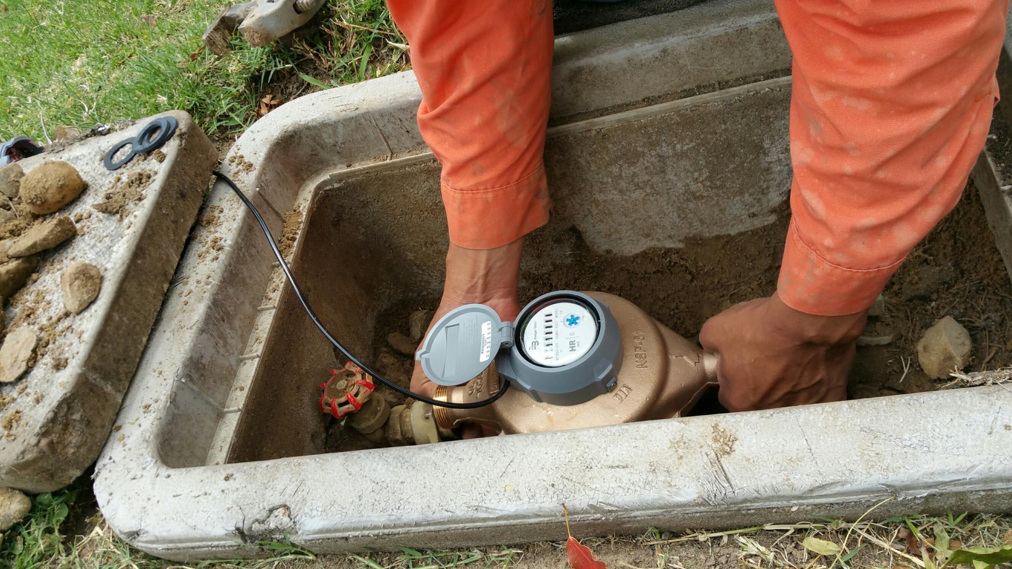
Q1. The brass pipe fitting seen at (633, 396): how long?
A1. 20.5 cm.

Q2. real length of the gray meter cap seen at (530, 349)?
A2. 13.3 cm.

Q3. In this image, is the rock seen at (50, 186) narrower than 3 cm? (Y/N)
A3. N.

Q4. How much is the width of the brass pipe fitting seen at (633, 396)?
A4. 9.6 cm.

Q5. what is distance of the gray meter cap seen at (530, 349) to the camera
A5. 53.8 cm.

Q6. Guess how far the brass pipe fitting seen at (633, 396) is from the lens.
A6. 55.2 cm.

